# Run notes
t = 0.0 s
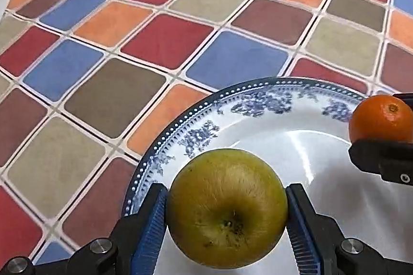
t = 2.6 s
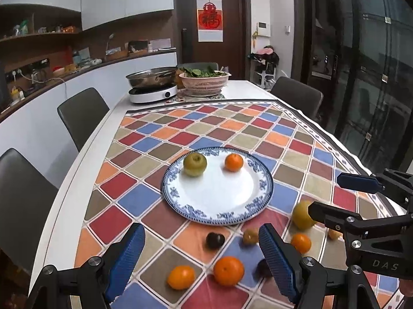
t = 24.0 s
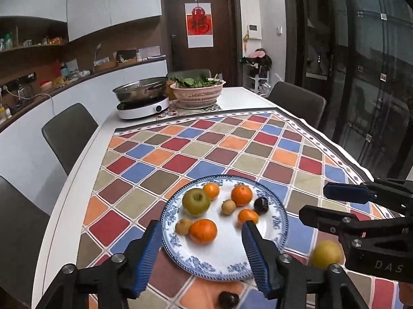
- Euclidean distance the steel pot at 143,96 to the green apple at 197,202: 58 centimeters
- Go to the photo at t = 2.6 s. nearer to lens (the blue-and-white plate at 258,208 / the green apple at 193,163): The blue-and-white plate
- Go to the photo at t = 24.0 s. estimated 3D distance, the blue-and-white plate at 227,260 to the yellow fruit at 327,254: 15 centimeters
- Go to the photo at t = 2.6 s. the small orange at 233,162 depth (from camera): 36 centimeters
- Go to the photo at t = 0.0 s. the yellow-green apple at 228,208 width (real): 4 centimeters
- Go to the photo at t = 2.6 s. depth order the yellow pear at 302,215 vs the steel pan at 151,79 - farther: The steel pan
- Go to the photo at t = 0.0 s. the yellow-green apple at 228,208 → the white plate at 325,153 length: 12 centimeters
